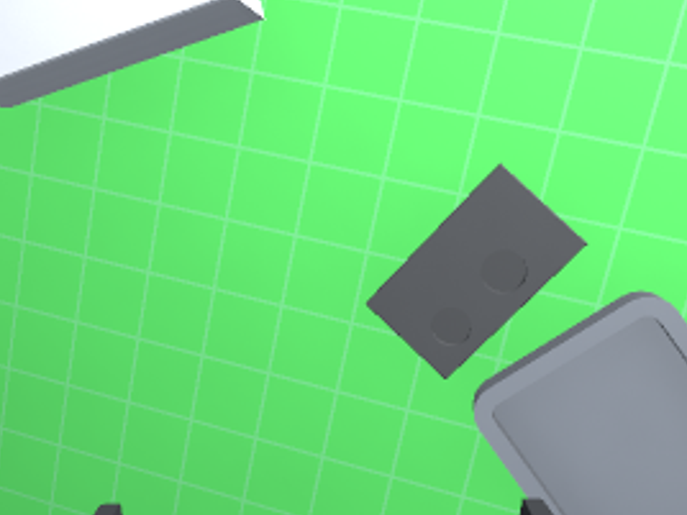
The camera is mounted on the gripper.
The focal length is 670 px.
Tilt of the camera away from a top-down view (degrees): 12
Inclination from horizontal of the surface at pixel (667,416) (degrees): 0
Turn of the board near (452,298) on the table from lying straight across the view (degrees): 48
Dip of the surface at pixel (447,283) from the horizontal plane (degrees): 0
